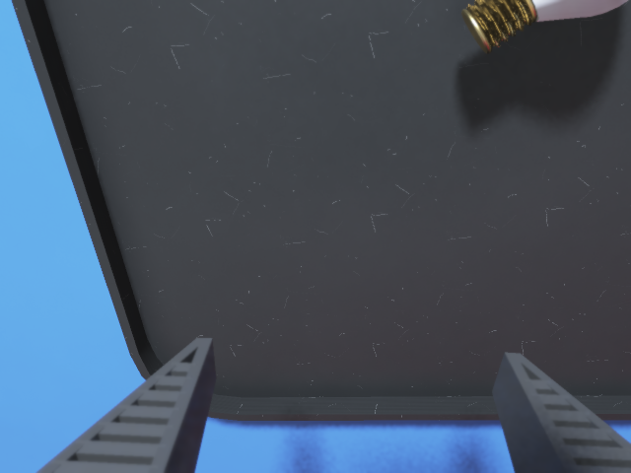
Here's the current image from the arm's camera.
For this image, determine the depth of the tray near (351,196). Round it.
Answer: about 17cm
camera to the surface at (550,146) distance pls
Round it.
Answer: about 16cm
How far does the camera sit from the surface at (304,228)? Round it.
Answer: about 18cm
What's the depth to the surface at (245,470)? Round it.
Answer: about 26cm
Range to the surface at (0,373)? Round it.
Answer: about 23cm
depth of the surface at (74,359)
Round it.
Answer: about 22cm
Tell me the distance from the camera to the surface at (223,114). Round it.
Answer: about 16cm
